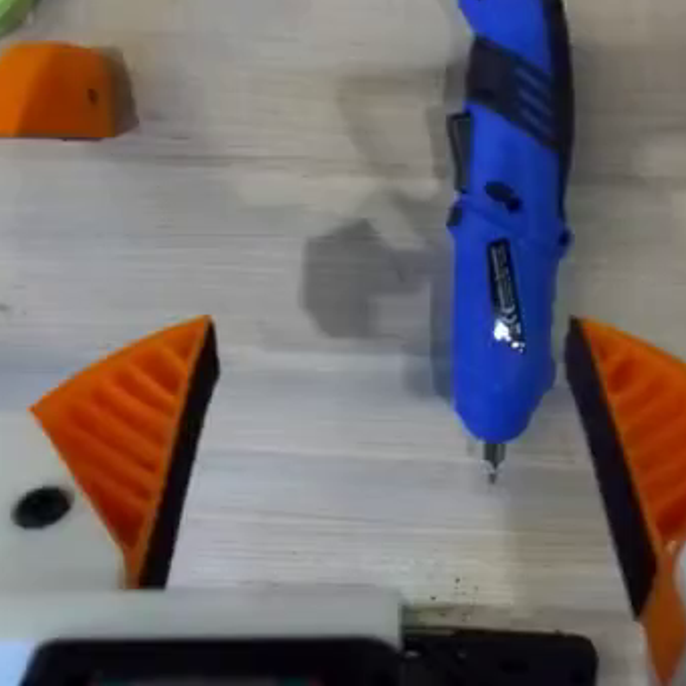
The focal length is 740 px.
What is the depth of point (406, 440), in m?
0.385
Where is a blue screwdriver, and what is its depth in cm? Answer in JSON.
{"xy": [513, 122], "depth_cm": 30.9}
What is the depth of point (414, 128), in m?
0.347
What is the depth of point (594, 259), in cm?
35.9
